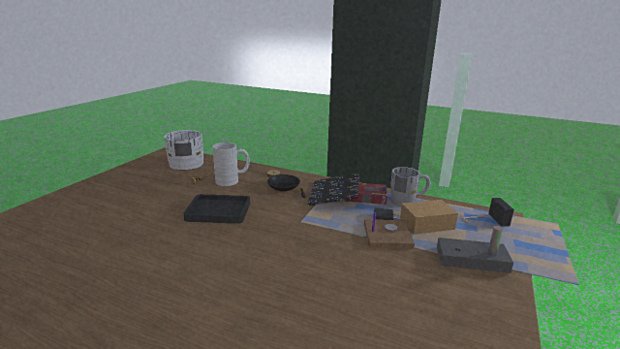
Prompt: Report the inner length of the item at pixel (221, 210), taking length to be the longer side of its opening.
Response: 13.0 centimeters

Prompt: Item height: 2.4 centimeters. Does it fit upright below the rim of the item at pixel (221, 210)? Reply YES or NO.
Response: NO

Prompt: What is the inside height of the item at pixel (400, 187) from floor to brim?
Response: 8.4 centimeters

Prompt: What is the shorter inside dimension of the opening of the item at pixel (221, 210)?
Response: 10.3 centimeters

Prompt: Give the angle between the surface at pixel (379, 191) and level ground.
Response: 2 deg

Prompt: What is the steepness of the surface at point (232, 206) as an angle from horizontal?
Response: 0 deg

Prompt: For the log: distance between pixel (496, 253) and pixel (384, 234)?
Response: 22.6 centimeters

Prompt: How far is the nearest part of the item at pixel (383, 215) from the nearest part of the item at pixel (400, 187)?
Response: 5.6 centimeters

